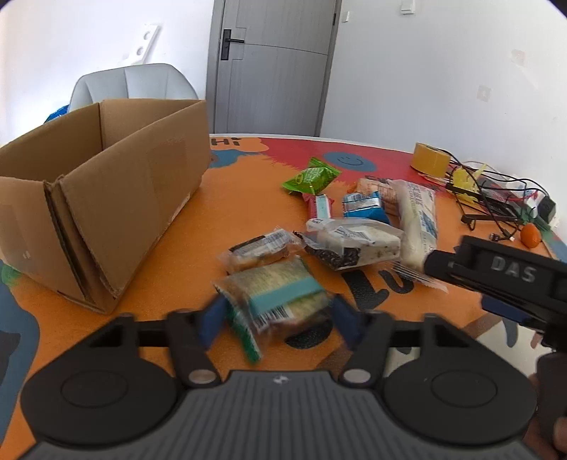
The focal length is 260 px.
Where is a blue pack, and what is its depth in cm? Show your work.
Pixel: (364, 205)
Endpoints: (342, 201), (383, 207)
Size in pixels = sqrt((383 - 342)^2 + (207 - 201)^2) = 41 px
True size ≈ 4.0 cm
Distance = focal length * true size / size in pixels = 260 * 4.0 / 41 = 25.4 cm
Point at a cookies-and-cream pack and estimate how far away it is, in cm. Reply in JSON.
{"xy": [354, 244], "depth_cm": 17.0}
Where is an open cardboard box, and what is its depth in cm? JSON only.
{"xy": [106, 198], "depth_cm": 11.5}
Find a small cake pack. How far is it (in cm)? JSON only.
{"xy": [259, 249], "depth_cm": 18.0}
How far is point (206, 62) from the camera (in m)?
1.377
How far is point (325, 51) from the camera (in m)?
1.479
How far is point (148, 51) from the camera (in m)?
1.194
